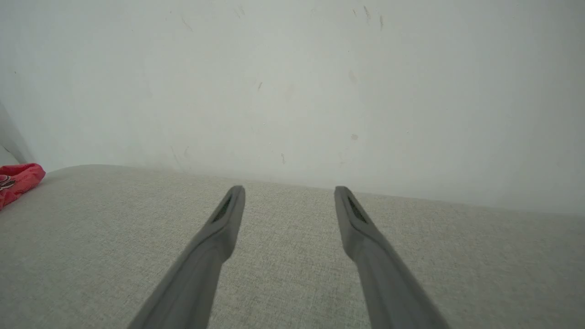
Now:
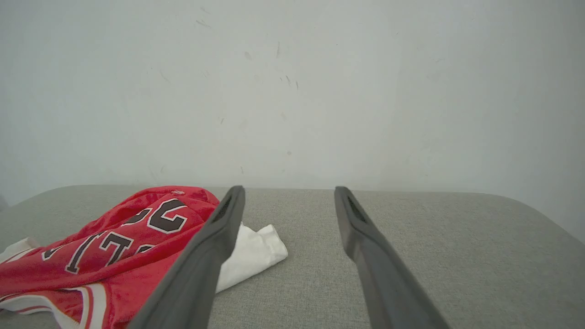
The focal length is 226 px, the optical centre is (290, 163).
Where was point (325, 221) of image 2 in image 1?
[444, 282]
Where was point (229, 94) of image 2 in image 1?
[271, 44]
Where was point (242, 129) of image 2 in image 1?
[288, 99]
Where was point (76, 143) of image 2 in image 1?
[101, 115]
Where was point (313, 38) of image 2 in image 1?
out of view
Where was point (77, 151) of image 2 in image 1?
[104, 125]
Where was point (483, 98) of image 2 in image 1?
out of view
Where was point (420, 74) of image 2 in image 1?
out of view
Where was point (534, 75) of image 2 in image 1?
out of view
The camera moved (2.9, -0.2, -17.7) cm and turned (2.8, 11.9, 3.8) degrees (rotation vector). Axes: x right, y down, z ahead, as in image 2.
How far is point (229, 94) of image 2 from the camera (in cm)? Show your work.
In image 1: (271, 44)
Lens distortion: small
Without the rotation = (271, 44) rotated by (-2.8, -11.9, -3.8) degrees = (215, 56)
Disparity in y = 56 − 94 = -38 px
Pixels from centre = 56 − 163 = -107 px
Depth = (focal length × move down − pixels from centre × move ahead) / disparity = (226 × (-0.2) − (-107) × (-17.7)) / (-38) = (-45.2 − 1893.9) / (-38) = -1939.1 / (-38) = 51.0 cm
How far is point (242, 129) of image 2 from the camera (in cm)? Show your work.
In image 1: (288, 99)
Lens distortion: small
Without the rotation = (288, 99) rotated by (-2.8, -11.9, -3.8) degrees = (237, 111)
Disparity in y = 111 − 129 = -18 px
Pixels from centre = 111 − 163 = -52 px
Depth = (focal length × move down − pixels from centre × move ahead) / disparity = (226 × (-0.2) − (-52) × (-17.7)) / (-18) = (-45.2 − 920.4) / (-18) = -965.6 / (-18) = 53.6 cm
